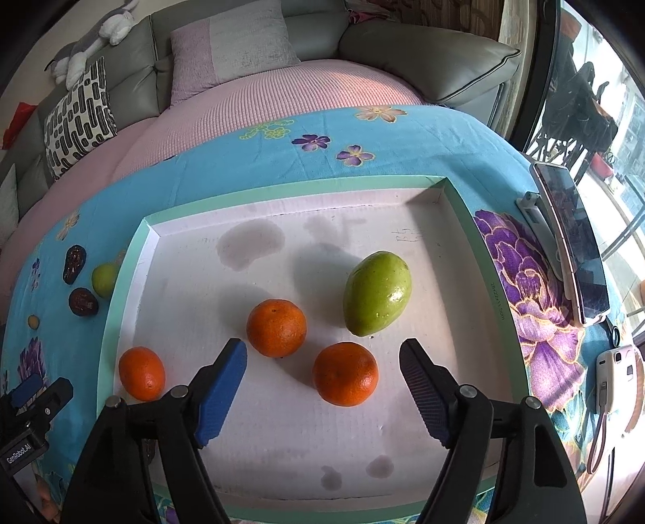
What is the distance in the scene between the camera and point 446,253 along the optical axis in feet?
0.591

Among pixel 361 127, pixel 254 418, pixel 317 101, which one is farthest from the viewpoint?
pixel 317 101

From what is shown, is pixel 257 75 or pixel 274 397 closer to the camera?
pixel 274 397

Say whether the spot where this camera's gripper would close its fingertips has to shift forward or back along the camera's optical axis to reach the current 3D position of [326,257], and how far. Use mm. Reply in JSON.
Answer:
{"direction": "forward", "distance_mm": 58}

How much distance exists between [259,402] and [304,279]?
92mm

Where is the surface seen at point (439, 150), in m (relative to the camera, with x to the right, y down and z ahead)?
(0.147, -0.158, 0.252)

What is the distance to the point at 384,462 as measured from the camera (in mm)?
115

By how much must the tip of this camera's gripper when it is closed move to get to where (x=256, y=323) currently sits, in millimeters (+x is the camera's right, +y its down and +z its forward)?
(-38, -10, 6)

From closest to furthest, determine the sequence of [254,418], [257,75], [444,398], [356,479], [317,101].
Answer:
[444,398] < [356,479] < [254,418] < [317,101] < [257,75]

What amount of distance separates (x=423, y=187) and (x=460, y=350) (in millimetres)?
138

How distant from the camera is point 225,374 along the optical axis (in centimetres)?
8.5

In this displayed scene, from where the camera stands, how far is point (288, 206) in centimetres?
20.7

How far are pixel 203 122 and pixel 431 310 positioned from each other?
493 millimetres

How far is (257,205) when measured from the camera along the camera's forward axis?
205 millimetres

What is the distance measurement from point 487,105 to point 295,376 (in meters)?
0.666

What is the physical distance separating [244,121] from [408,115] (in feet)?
0.913

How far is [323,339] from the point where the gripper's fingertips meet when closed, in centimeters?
2.8

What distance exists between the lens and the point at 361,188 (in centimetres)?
19.5

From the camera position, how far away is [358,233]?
196 millimetres

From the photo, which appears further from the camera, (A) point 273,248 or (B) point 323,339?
(A) point 273,248

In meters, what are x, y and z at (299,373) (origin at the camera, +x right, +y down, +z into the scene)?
(-0.014, 0.060, 0.147)

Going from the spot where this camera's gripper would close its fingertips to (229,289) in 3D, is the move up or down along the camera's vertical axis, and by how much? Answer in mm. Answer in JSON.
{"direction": "up", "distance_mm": 27}

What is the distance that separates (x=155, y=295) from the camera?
7.31 inches

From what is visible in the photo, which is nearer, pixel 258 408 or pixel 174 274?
pixel 258 408

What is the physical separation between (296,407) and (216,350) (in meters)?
0.069

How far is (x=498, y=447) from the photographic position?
0.102m

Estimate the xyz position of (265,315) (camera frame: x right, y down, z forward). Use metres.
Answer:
(-0.032, 0.022, 0.136)
